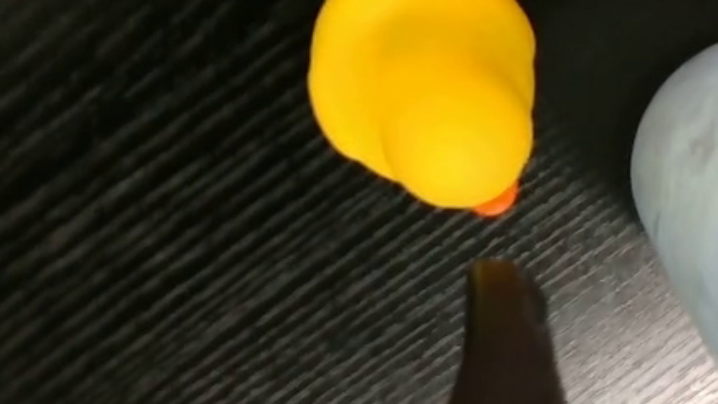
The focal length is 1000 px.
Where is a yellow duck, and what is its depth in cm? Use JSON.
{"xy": [422, 78], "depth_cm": 18.4}
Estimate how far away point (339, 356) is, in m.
0.24
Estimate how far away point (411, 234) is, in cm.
23.4
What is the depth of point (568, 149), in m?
0.24
